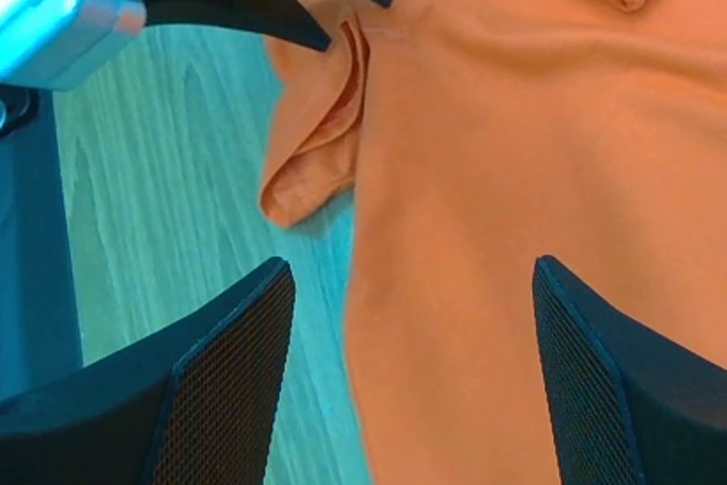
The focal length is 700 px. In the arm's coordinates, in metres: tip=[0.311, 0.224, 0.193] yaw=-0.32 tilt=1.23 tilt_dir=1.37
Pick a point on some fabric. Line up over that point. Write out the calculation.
Fabric: at (662, 110)
Spot straight below the gripper: (556, 354)
Gap right in the picture ≈ 0.058 m
Gap up in the picture ≈ 0.109 m
Picture right, in the arm's axes = (cos(yaw), sin(yaw)) = (cos(-0.32), sin(-0.32)) = (0.949, -0.315)
Picture up, in the arm's axes = (-sin(yaw), cos(yaw)) = (0.315, 0.949)
Move = gap right · picture right + gap up · picture up = 0.058 · (0.949, -0.315) + 0.109 · (0.315, 0.949) = (0.089, 0.085) m
Target = tip + move = (0.311, 0.224) + (0.089, 0.085) = (0.400, 0.309) m
Length of the move = √(0.089² + 0.085²) = 0.123 m
Lined up before moving (within 0.02 m)? 0.123 ≥ 0.02, so no
